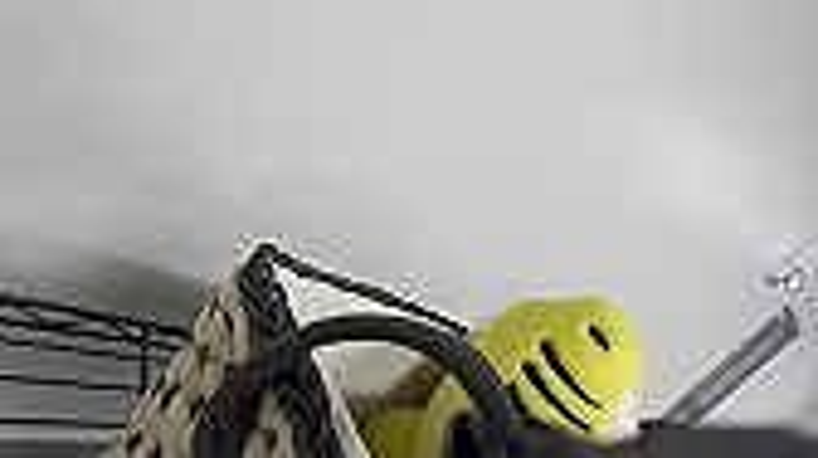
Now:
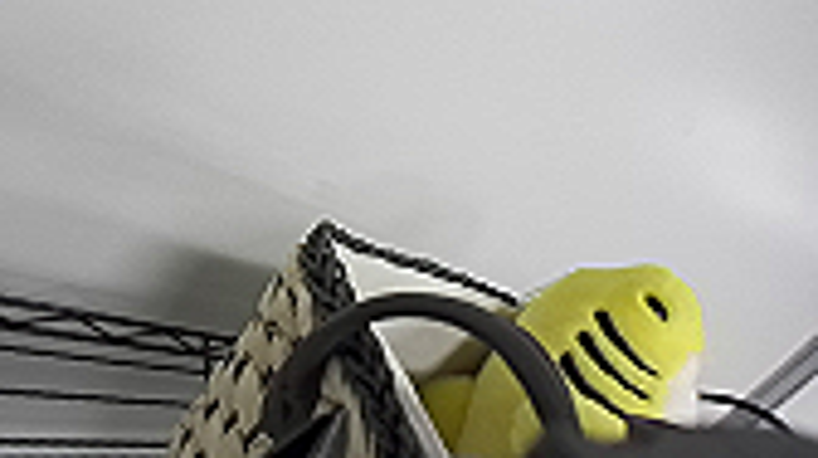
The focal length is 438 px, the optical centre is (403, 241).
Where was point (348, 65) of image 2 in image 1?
[285, 73]
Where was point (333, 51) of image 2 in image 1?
[271, 58]
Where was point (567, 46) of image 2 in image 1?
[499, 62]
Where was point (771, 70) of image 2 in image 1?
[695, 92]
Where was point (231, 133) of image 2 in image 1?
[170, 133]
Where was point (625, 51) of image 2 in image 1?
[555, 69]
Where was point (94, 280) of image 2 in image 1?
[32, 268]
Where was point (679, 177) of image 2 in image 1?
[612, 187]
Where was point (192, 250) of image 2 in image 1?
[132, 243]
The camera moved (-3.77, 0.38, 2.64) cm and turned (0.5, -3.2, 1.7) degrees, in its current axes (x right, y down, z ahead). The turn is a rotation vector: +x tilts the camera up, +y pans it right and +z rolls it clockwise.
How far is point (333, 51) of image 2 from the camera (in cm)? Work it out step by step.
In image 1: (271, 58)
Lens distortion: small
Corrected for the turn = (271, 58) rotated by (-0.5, 3.2, -1.7) degrees = (293, 69)
Parallax in x = 293 - 333 = -40 px
Pixels from centre = 293 - 403 = -110 px
Depth = (focal length · move right - pixels from centre · move ahead) / parallax = (438 · (-3.77) - (-110) · 2.64) / (-40) = (-1651.26 - (-290.4)) / (-40) = -1360.86 / (-40) = 34.0 cm
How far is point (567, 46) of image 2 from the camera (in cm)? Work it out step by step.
In image 1: (499, 62)
Lens distortion: small
Corrected for the turn = (499, 62) rotated by (-0.5, 3.2, -1.7) degrees = (519, 61)
Parallax in x = 519 - 567 = -48 px
Pixels from centre = 519 - 403 = 116 px
Depth = (focal length · move right - pixels from centre · move ahead) / parallax = (438 · (-3.77) - 116 · 2.64) / (-48) = (-1651.26 - 306.24) / (-48) = -1957.5 / (-48) = 40.8 cm
